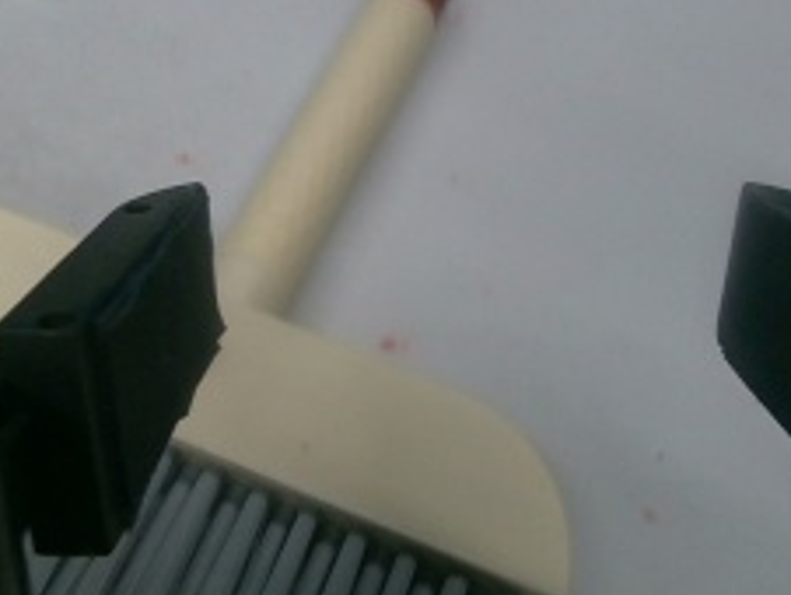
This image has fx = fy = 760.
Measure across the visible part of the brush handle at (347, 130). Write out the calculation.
Real size ≈ 2.1 cm
Endpoints: (305, 107), (373, 144)
Apparent size = sqrt((373 - 305)^2 + (144 - 107)^2) = 77 px
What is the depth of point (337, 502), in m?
0.136
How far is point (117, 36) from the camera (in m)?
0.226
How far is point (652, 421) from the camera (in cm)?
17.9
